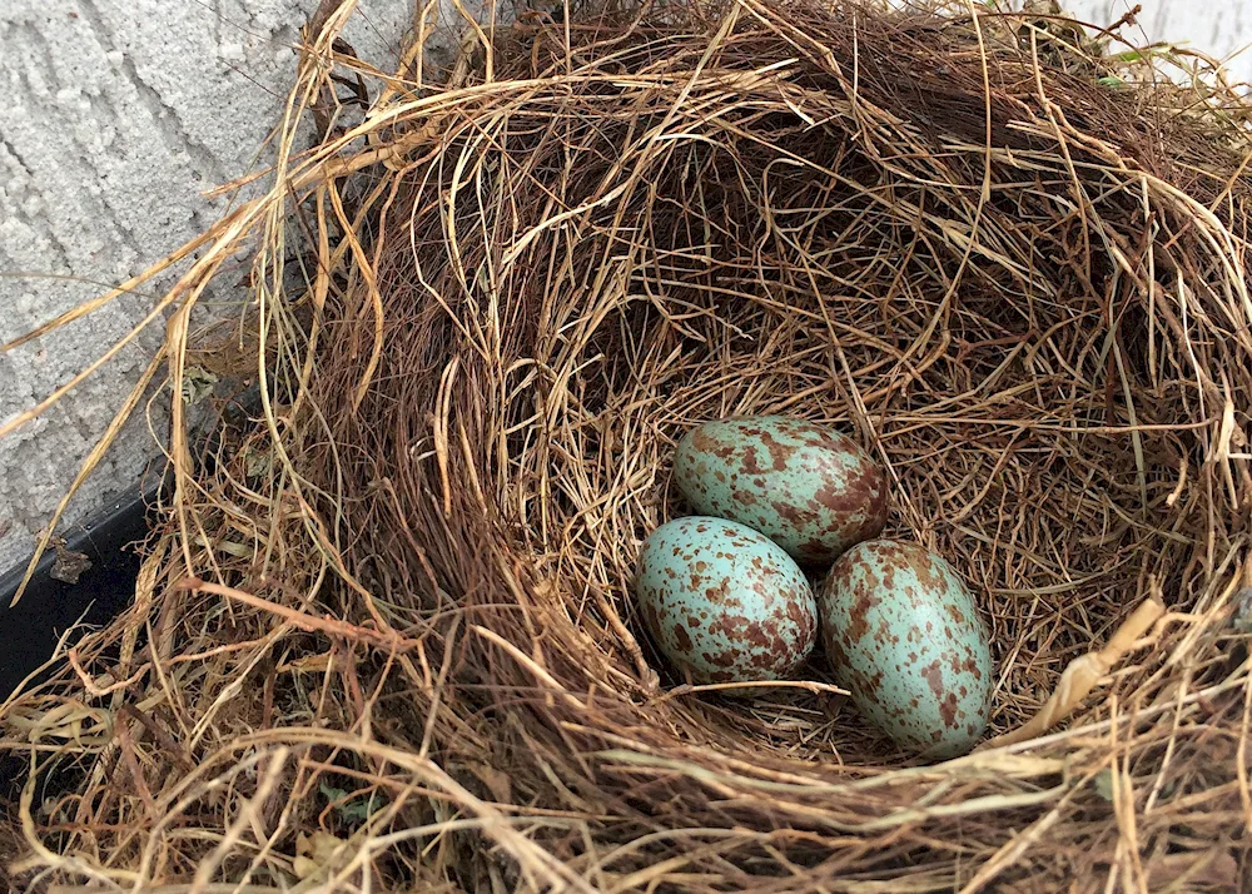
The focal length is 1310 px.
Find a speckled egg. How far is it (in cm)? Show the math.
Position in the image: (908, 645)
Edges: (858, 545), (963, 753)
Size in pixels = √((963 - 858)² + (753 - 545)²) = 233 px
Actual size ≈ 2.8 cm
Depth = focal length × actual size / size in pixels = 1310 × 2.8 / 233 = 15.7 cm
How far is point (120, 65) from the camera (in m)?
0.153
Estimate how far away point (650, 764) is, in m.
0.130
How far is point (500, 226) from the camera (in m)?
0.163
